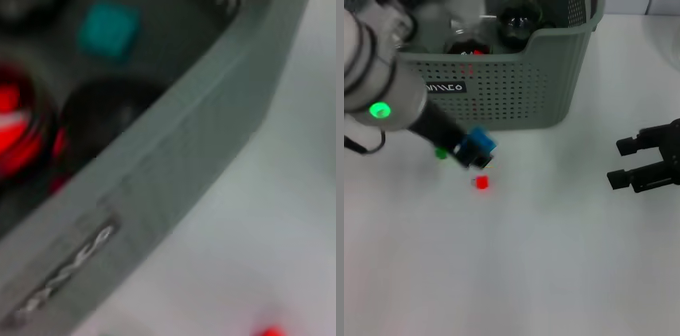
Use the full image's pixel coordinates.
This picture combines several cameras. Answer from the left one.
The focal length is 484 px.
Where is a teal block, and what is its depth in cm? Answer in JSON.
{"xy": [108, 28], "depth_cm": 35.8}
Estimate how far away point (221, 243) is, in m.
0.319
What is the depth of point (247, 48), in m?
0.174
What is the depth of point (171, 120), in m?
0.171
